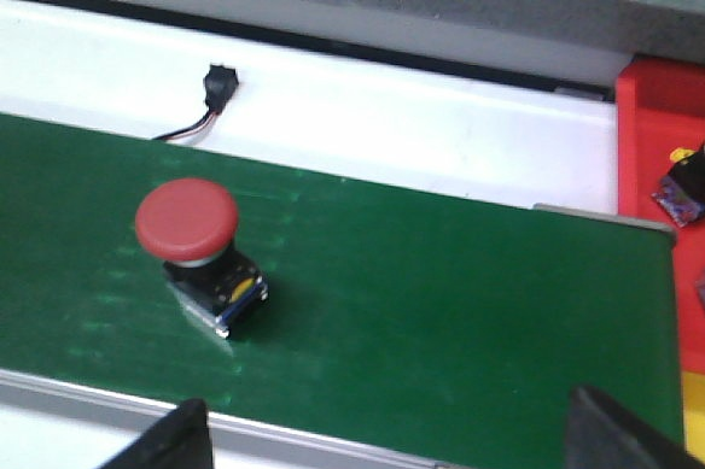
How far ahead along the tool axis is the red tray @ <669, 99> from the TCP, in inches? 15 inches ahead.
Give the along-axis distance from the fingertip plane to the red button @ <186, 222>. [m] It's 0.12 metres.
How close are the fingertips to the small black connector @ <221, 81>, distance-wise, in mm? Distance is 393 millimetres.
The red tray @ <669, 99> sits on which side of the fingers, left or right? Right!
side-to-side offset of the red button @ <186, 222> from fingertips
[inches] From here, 3 inches to the left.
